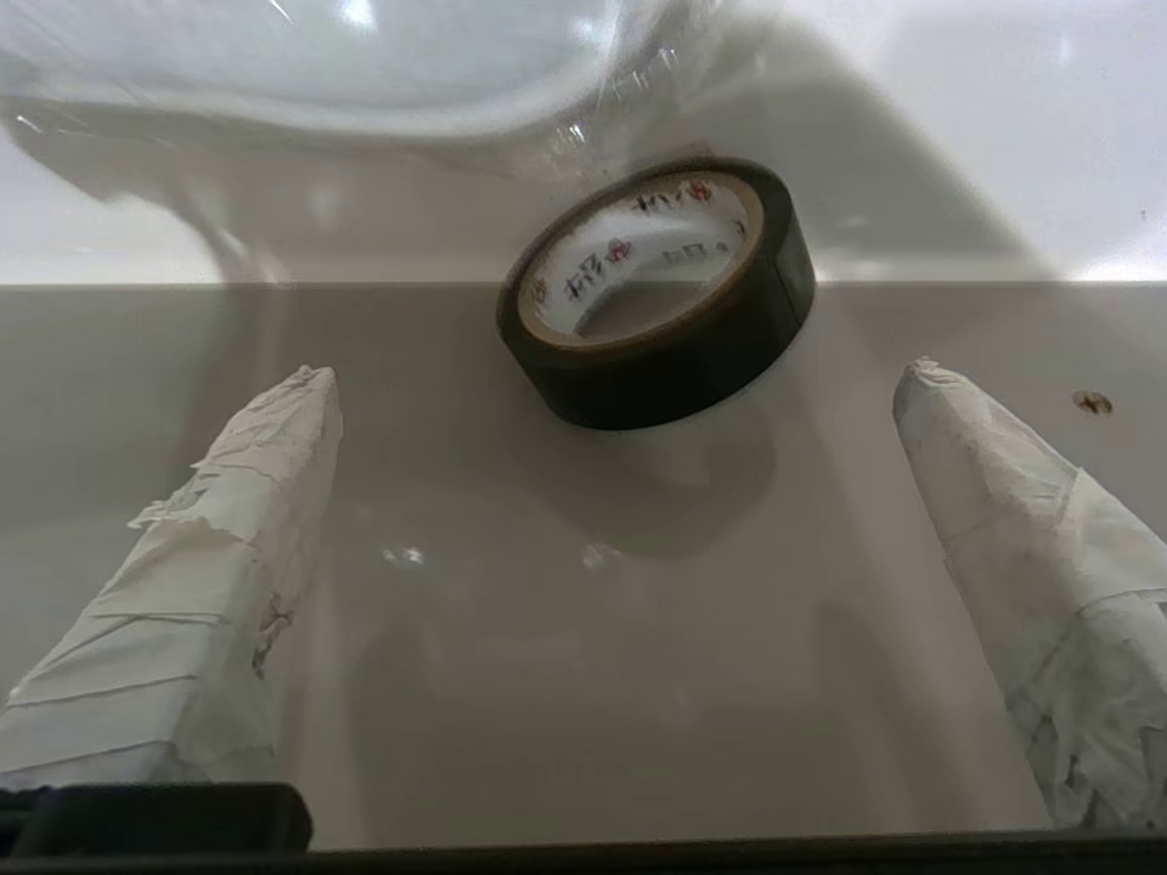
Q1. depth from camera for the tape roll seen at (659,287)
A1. 21.3 centimetres

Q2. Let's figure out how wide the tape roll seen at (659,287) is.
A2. 6.6 centimetres

